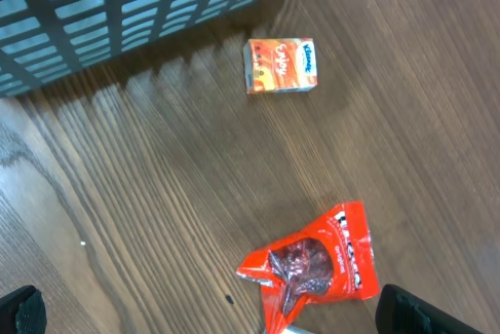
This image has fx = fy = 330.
Give the horizontal offset in the image from the fingertips to the red crinkly snack bag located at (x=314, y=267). Answer in cm. Tell me briefly.
Answer:
About 10.8 cm right.
depth of the red crinkly snack bag
Answer in cm. Tell me briefly.
Answer:
About 34.2 cm.
For alignment with the small orange carton located at (x=279, y=58), how should the TCP move sideways and vertically in the tool frame, in cm? Tell me briefly.
Answer:
Adjust 7.2 cm right and 3.9 cm up.
The small orange carton located at (x=279, y=58): how far in front of the fingers, along the direction the hand points, in cm? Tell me briefly.
Answer:
29.9 cm in the pointing direction.
